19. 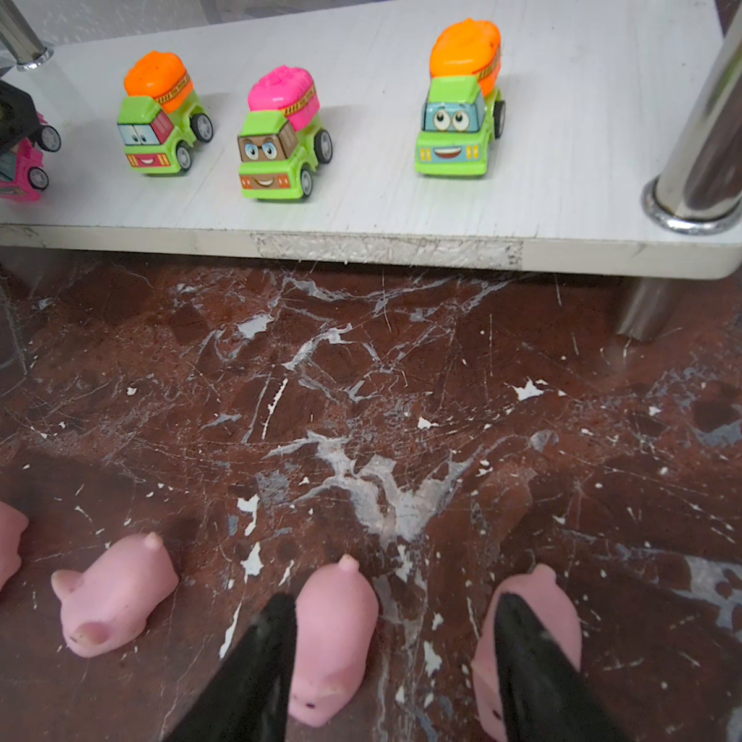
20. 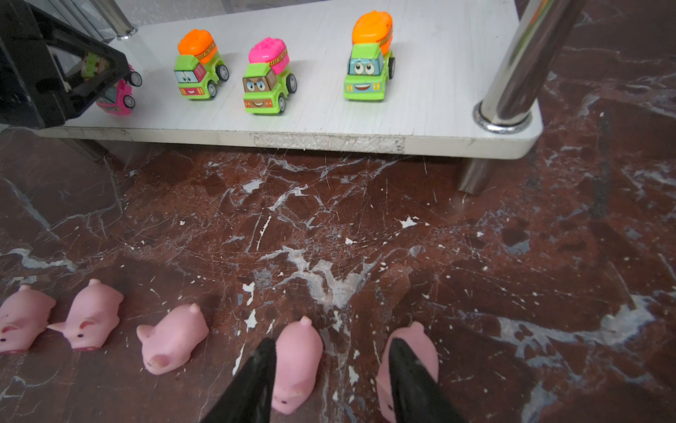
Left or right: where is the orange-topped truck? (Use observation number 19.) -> left
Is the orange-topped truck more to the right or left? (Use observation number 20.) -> left
